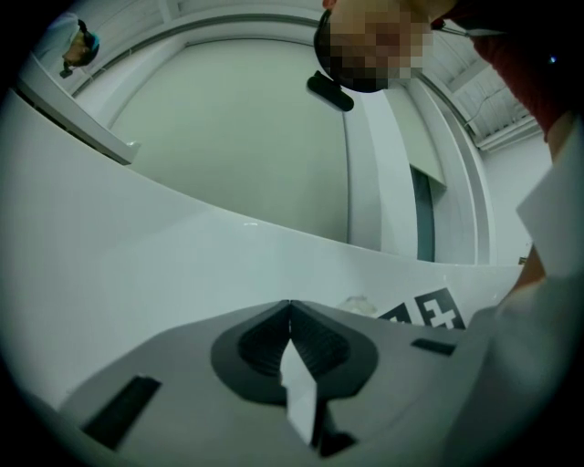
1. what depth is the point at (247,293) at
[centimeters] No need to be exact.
26
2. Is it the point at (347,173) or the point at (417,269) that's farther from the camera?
point at (347,173)
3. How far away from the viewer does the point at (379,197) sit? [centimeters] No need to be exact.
40
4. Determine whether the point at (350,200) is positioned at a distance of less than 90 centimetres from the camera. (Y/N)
Y
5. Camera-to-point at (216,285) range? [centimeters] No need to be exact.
25
